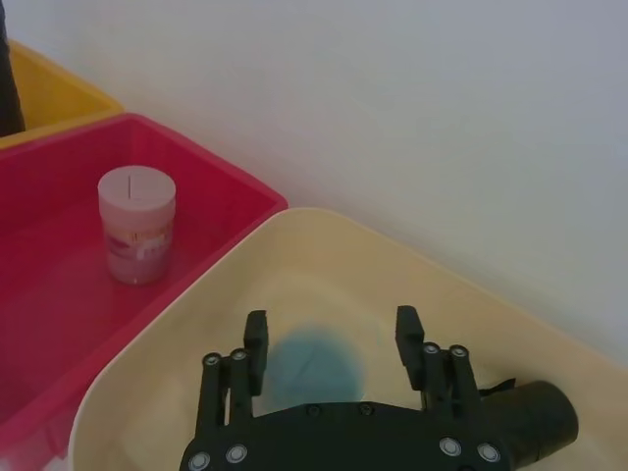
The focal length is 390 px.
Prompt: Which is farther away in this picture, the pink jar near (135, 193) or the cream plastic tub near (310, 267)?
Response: The cream plastic tub, I'd say.

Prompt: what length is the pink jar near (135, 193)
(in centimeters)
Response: I'd say 8.7 centimeters.

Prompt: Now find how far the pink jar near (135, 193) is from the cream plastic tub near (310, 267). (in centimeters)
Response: Somewhere around 15.4 centimeters.

